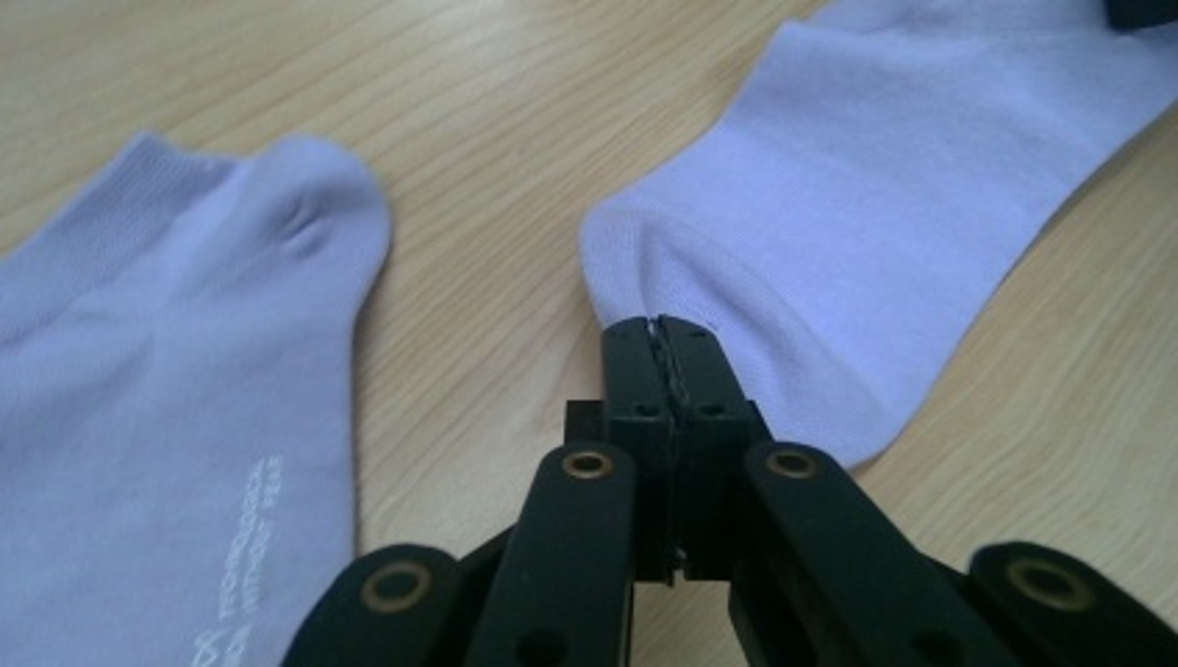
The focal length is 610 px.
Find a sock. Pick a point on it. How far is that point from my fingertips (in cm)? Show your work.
Where the fingertips would meet: pixel (640, 373), depth ≈ 11.4 cm
Sock: pixel (829, 232), depth ≈ 14.9 cm
Ahead = object depth - fingertip depth = 14.9 - 11.4 = 3.5 cm
Right of the fingertips ≈ 5.0 cm
Down from the fingertips ≈ -3.3 cm
Straight-line distance = √(ahead² + right² + down²) = √(3.5² + 5.0² + (-3.3)²) = 6.9 cm
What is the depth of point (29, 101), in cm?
16.5
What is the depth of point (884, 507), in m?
0.127
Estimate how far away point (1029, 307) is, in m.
0.149
